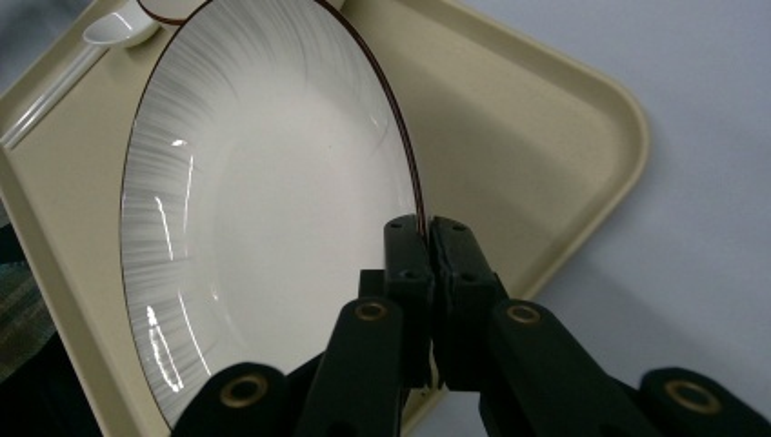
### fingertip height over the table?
0.061 m

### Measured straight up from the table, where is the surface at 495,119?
0.000 m

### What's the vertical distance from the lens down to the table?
0.168 m

